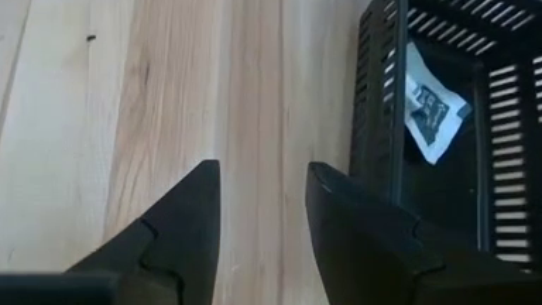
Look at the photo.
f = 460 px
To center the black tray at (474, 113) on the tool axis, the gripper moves 13.3 cm to the right and 4.2 cm down.
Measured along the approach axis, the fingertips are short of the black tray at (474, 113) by 14.4 cm.
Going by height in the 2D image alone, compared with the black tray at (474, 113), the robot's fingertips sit lower.
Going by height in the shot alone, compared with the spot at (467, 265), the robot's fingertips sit higher.
